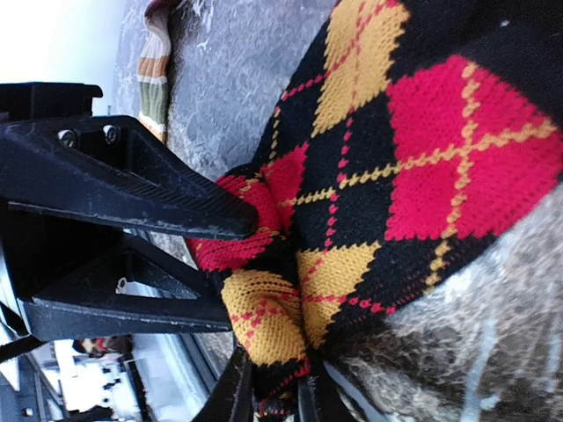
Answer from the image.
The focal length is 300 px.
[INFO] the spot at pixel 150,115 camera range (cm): 23
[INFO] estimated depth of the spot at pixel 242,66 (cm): 12
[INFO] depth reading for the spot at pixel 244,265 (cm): 9
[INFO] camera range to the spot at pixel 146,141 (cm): 10
